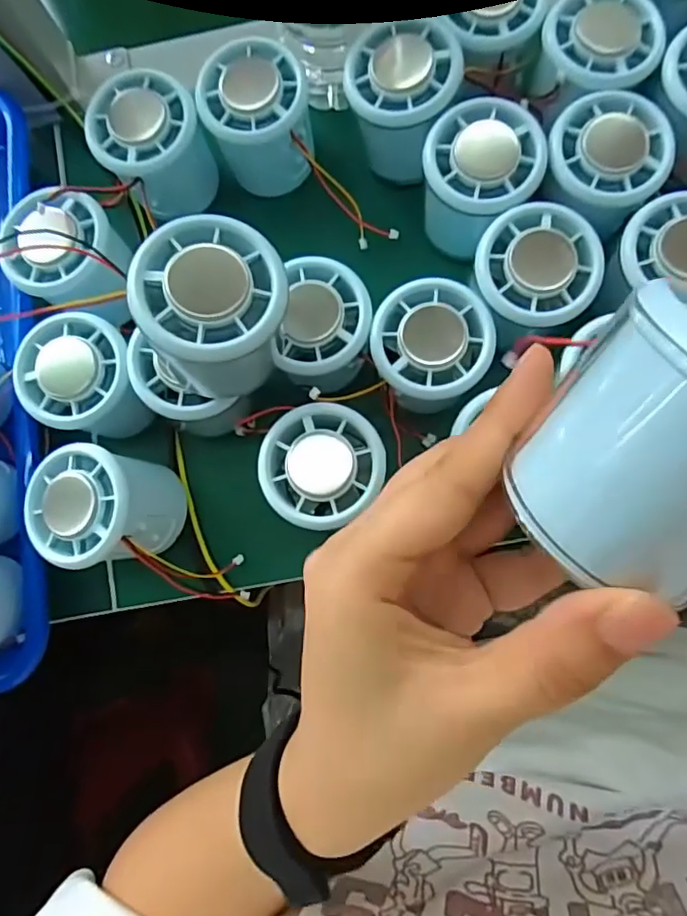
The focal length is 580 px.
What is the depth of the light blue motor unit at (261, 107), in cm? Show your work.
Opposite edges: (256, 37), (256, 196)
Physical size: about 8.7 cm
Size in the image = 196 - 37 = 159 px
Depth = focal length * physical size / size in the image = 580 * 8.7 / 159 = 31.7 cm
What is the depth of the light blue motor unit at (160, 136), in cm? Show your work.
Opposite edges: (100, 86), (214, 200)
Physical size: about 8.8 cm
Size in the image = sqrt((214 - 100)^2 + (200 - 86)^2) = 161 px
Depth = focal length * physical size / size in the image = 580 * 8.8 / 161 = 31.7 cm
